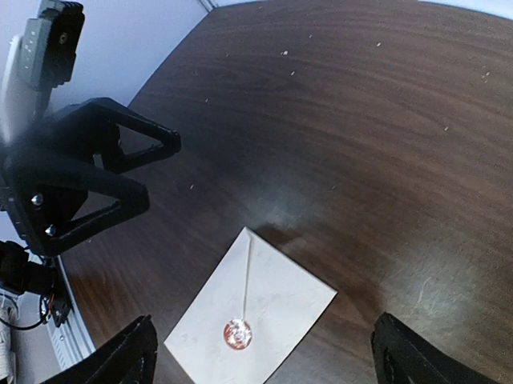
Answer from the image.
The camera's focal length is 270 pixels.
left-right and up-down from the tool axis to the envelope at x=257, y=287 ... left by 0.2 inches, then down by 3.6 inches
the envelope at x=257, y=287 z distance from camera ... 9.4 inches
